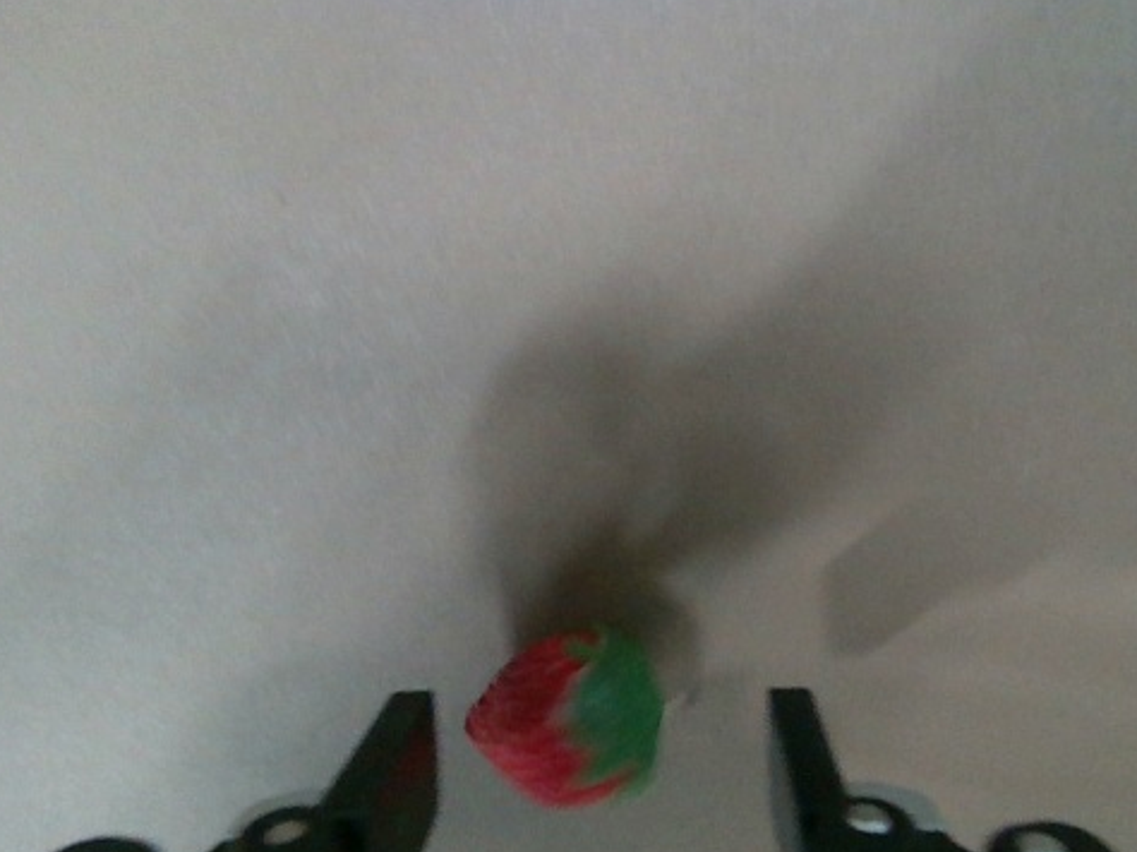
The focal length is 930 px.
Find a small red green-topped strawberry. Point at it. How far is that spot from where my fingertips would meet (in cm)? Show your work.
Where the fingertips would meet: at (602, 726), depth ≈ 16.4 cm
Small red green-topped strawberry: at (567, 716), depth ≈ 14.9 cm
Forward = object depth − fingertip depth = 14.9 − 16.4 = -1.5 cm
Right of the fingertips ≈ -0.5 cm
Down from the fingertips ≈ -0.7 cm
Straight-line distance = √(forward² + right² + down²) = √((-1.5)² + (-0.5)² + (-0.7)²) = 1.7 cm
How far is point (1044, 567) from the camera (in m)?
0.169
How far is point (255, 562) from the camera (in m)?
0.173
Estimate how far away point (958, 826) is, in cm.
18.7
